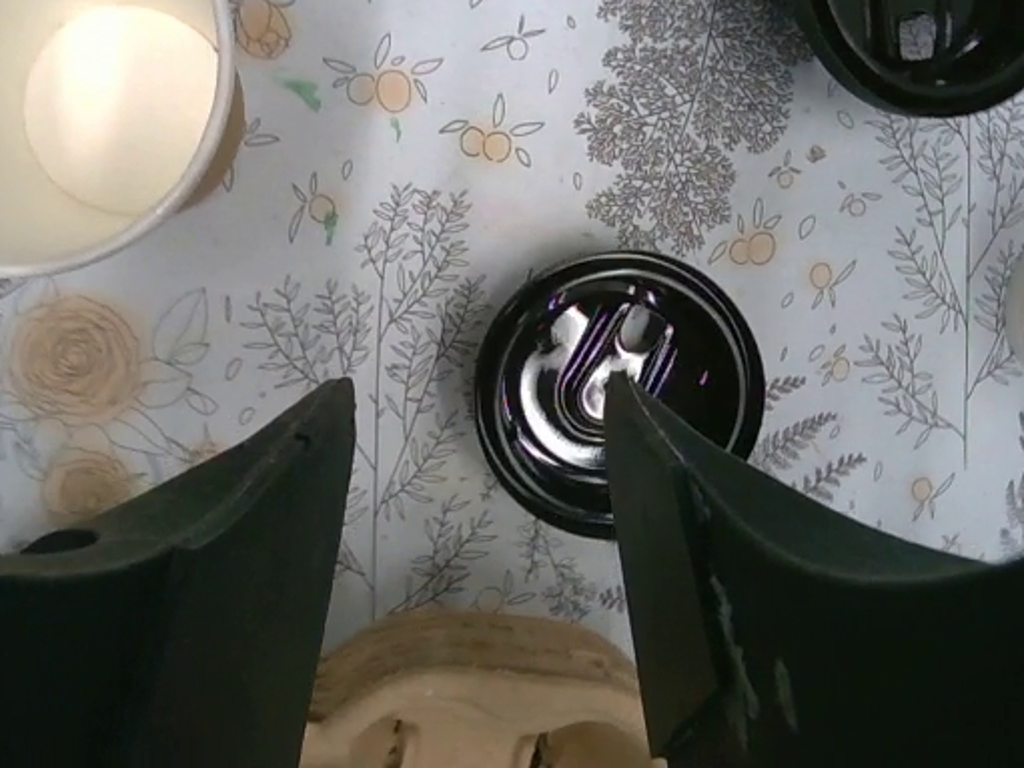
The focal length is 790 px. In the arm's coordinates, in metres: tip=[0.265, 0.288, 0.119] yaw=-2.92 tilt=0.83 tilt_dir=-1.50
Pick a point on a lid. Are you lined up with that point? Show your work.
Lid: pixel (642, 315)
Going straight down, the gripper lands at: (431, 336)
Offset right in the picture ≈ 0.065 m
Offset up in the picture ≈ 0.007 m
Picture right, in the arm's axes = (cos(yaw), sin(yaw)) = (cos(-2.92), sin(-2.92)) = (-0.976, -0.220)
Picture up, in the arm's axes = (-sin(yaw), cos(yaw)) = (0.220, -0.976)
Move = offset right × picture right + offset up × picture up = 0.065 × (-0.976, -0.220) + 0.007 × (0.220, -0.976) = (-0.062, -0.021) m
Goal = tip + move = (0.265, 0.288) + (-0.062, -0.021) = (0.203, 0.267) m
Distance to move = √((-0.062)² + (-0.021)²) = 0.065 m
Lined up (within 0.02 m)? 0.065 ≥ 0.02, so no
